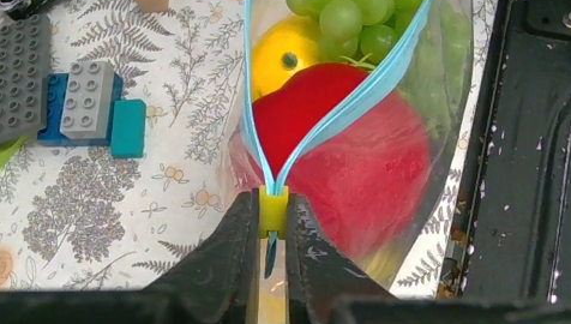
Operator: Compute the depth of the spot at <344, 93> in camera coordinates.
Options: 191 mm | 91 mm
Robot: 191 mm
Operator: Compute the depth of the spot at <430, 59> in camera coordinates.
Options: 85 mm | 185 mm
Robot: 185 mm
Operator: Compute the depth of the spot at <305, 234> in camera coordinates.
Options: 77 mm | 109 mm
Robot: 109 mm
